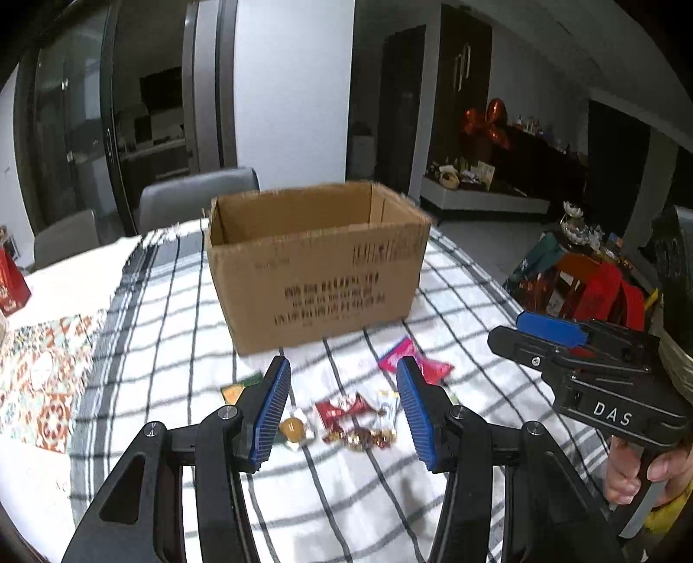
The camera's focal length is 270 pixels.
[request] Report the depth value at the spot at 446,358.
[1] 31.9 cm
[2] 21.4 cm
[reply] 1
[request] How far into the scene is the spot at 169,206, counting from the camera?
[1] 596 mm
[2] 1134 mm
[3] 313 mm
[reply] 1
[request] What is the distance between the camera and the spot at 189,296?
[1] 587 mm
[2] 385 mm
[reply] 2
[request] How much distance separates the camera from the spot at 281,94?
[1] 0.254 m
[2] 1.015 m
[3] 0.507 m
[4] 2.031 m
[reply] 2
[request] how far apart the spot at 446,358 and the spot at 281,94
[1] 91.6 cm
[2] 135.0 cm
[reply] 2
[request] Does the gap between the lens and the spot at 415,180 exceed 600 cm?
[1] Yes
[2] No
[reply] 2
